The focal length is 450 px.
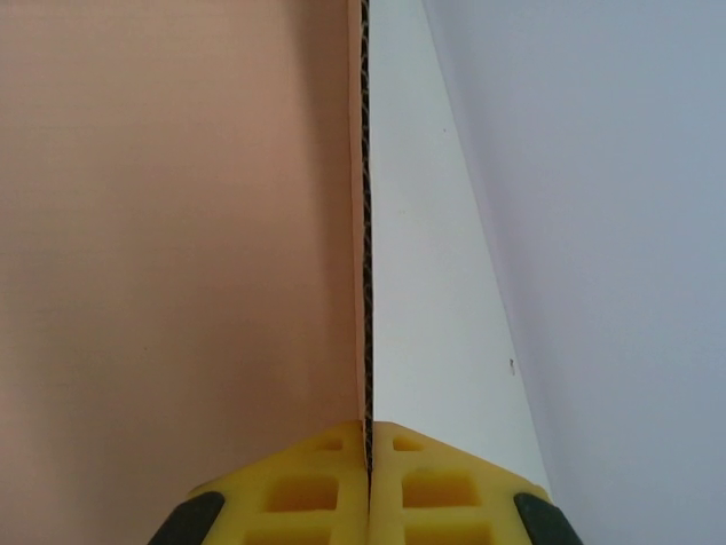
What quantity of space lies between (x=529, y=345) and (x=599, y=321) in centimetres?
9.2

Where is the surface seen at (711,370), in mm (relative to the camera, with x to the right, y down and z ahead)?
(369, 104, 467)

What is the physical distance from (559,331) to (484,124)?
0.267 meters

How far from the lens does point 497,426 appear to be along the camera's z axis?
41.3 centimetres

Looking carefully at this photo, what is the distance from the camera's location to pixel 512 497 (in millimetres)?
63

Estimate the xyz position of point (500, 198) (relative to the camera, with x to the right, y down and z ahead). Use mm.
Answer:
(166, -89, 536)

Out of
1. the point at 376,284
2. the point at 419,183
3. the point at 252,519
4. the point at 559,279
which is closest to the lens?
the point at 252,519

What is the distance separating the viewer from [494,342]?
1.435ft

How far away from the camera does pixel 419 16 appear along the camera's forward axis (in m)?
0.429

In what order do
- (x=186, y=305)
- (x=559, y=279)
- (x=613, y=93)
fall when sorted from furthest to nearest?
(x=559, y=279), (x=613, y=93), (x=186, y=305)

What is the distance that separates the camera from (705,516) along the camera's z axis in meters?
0.520

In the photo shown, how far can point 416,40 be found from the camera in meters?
0.414

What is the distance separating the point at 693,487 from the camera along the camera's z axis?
1.698 feet

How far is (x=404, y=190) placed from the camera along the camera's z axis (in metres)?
0.350

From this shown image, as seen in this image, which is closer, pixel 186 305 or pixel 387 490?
pixel 387 490

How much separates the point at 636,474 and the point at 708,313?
9.19 inches

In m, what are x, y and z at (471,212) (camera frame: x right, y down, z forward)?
(0.108, -0.060, 0.446)

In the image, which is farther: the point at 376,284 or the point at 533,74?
the point at 533,74

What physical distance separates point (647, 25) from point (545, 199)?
185mm

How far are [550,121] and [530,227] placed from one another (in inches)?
4.71

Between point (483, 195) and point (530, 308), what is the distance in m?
0.155

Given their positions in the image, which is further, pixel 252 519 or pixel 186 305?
pixel 186 305

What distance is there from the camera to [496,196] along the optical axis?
21.21 inches
